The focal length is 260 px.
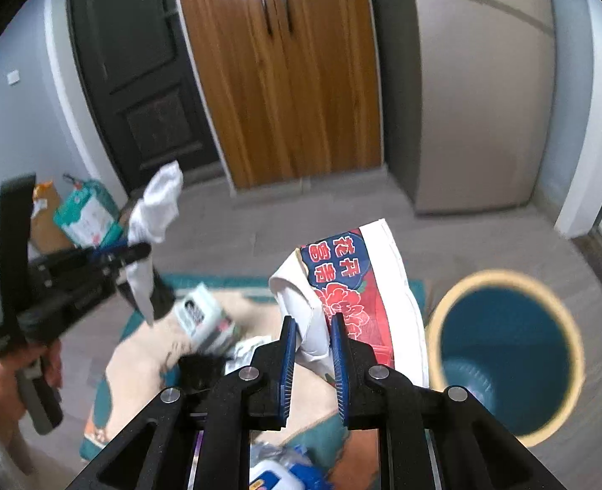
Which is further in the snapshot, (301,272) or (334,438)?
(334,438)

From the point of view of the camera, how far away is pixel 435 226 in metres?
0.776

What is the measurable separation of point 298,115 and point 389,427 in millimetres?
899

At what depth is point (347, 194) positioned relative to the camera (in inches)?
38.90

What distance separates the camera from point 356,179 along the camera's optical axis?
985 mm

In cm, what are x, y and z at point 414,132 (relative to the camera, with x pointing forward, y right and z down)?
(66.1, 32.7, -33.5)

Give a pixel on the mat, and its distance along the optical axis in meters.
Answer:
[146,361], 0.341 meters

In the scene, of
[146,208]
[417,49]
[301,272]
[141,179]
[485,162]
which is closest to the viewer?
[301,272]

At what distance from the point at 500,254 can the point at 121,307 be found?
1317 millimetres

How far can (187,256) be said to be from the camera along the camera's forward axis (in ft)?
2.950

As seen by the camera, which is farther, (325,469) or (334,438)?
(334,438)

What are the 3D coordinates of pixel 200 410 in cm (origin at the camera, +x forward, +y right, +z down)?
(6.4, -3.2, 5.0)

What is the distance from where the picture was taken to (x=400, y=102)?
2.259 feet

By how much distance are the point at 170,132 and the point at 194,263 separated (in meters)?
0.933

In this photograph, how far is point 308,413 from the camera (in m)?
0.259

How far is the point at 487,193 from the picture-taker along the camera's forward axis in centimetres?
72.4

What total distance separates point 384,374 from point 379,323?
1.83 inches

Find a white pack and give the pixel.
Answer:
[205, 319]

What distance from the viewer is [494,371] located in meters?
0.361
